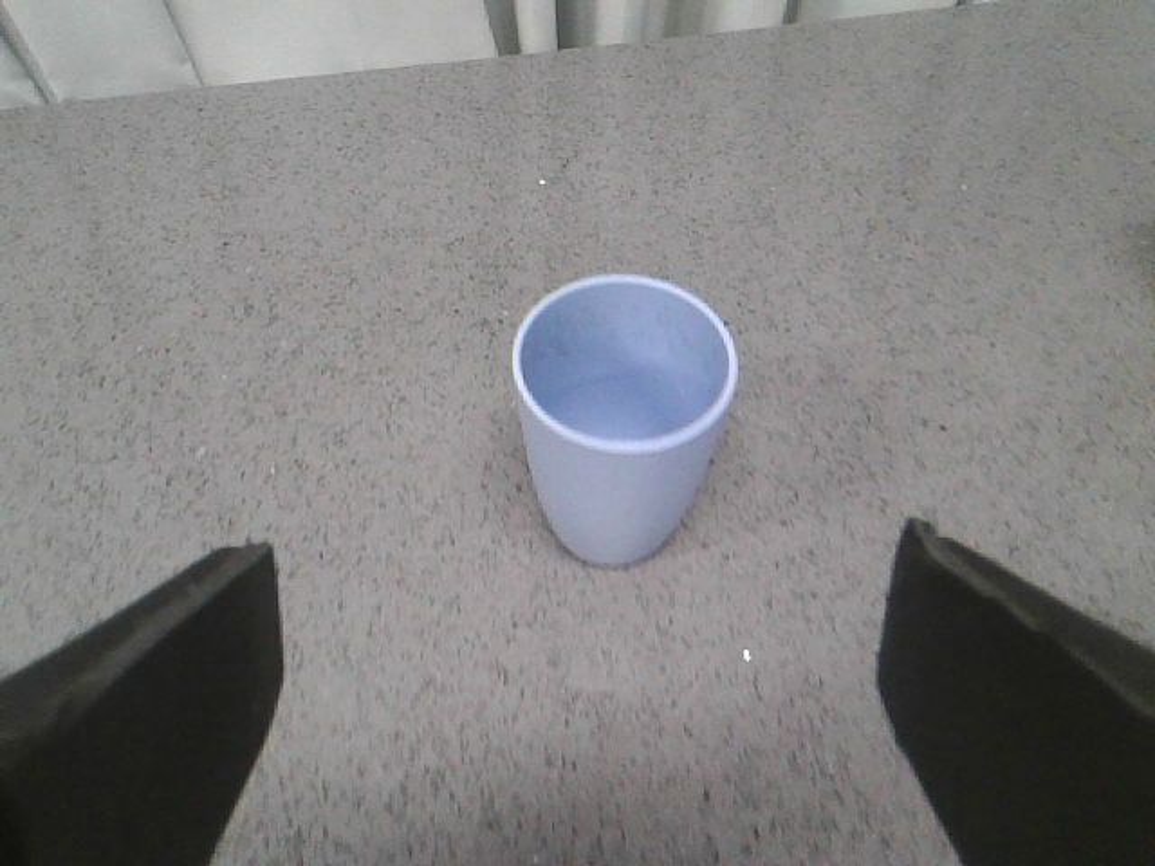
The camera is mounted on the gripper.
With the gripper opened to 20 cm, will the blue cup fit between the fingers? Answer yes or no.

yes

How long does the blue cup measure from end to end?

11.3 cm

